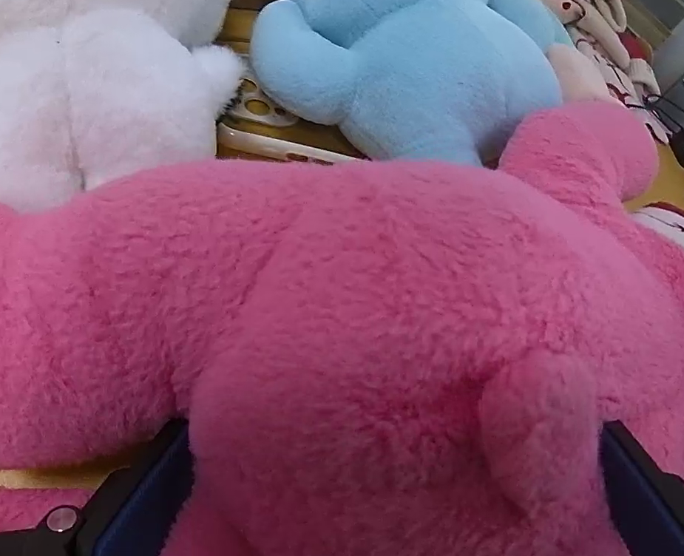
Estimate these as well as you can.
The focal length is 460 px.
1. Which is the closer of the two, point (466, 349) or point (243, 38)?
point (466, 349)
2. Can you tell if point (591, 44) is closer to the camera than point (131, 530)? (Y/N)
N.
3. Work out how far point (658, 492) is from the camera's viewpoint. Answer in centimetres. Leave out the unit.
6.5
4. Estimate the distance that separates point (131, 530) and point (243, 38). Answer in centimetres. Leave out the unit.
26.6
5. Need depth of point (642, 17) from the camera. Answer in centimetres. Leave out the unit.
67.3
